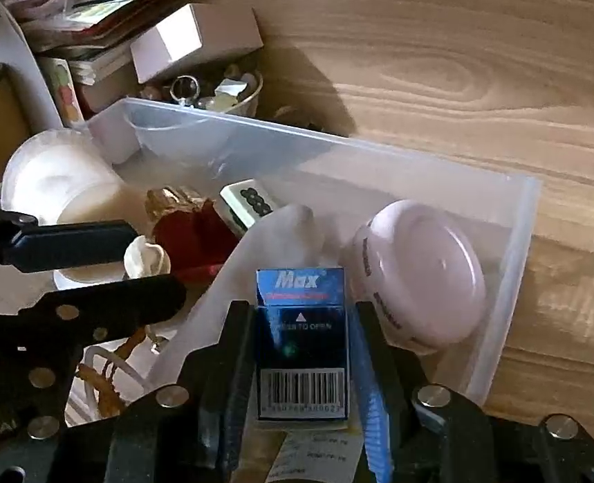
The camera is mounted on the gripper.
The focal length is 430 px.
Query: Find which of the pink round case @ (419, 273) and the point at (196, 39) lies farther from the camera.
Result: The point at (196, 39).
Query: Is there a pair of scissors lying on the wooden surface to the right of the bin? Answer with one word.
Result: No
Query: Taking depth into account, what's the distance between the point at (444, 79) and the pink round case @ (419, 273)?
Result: Approx. 7.1 inches.
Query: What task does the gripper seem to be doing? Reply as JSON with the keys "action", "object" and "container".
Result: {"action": "picking up or placing", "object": "small box with a barcode", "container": "clear plastic bin"}
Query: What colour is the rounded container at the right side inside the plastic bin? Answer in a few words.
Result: Pale pink
